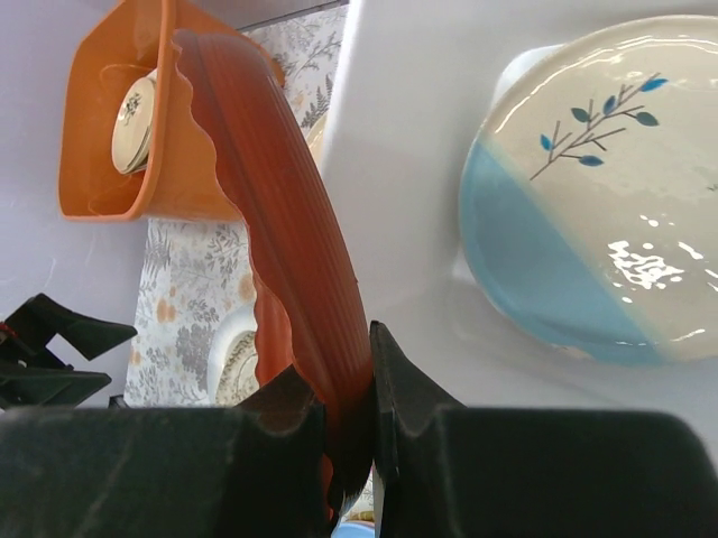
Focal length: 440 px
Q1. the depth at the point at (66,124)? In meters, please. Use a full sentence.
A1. In camera coordinates, the point at (66,124) has a depth of 0.699 meters.

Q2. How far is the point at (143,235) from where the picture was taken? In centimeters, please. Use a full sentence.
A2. Along the camera's viewing axis, the point at (143,235) is 88.9 centimeters out.

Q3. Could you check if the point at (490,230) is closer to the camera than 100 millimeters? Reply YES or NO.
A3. NO.

